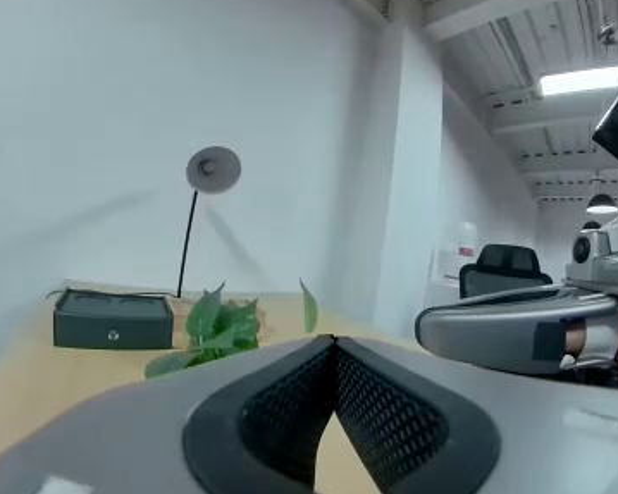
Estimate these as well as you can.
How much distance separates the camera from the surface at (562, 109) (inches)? 75.5
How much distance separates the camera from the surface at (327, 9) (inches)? 45.6
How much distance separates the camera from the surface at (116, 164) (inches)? 30.7
